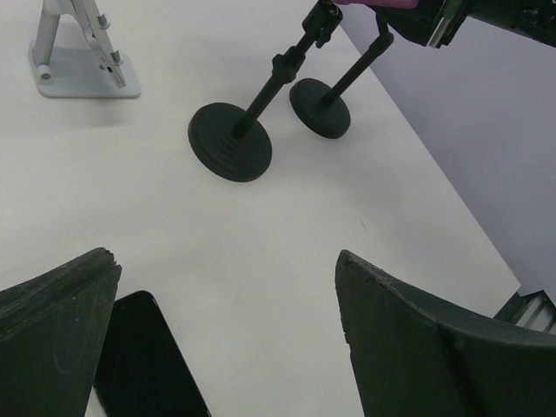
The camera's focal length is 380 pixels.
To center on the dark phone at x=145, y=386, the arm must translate left.
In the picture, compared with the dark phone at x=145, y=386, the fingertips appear higher.
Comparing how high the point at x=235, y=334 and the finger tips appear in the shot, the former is lower.
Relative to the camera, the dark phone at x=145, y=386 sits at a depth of 30 cm.
